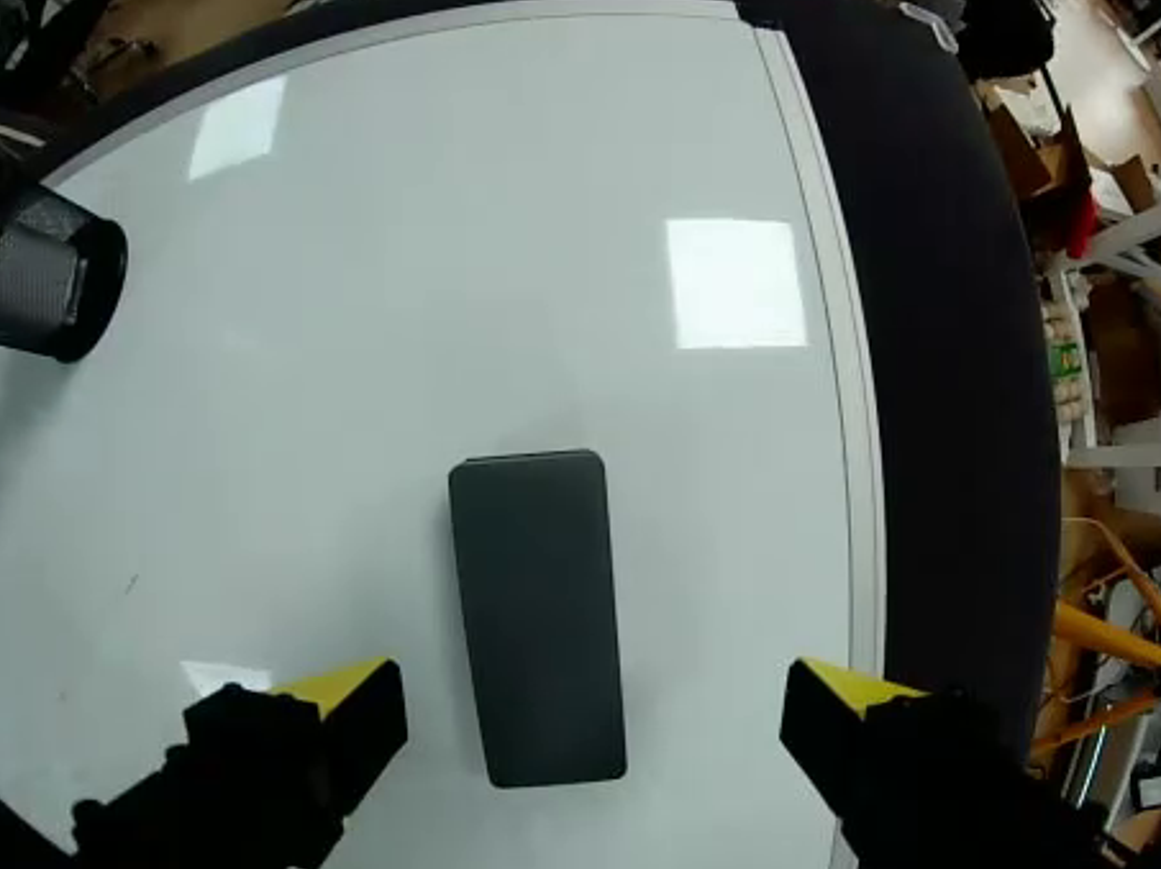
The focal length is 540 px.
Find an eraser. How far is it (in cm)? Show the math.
Location: (539, 619)
Endpoints: (466, 625), (617, 613)
Apparent size = √((617 - 466)² + (625 - 613)²) = 151 px
Real size ≈ 4.6 cm
Distance = focal length × real size / apparent size = 540 × 4.6 / 151 = 16.5 cm
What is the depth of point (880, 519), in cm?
19.9
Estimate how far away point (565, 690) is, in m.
0.16
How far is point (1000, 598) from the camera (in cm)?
20.5
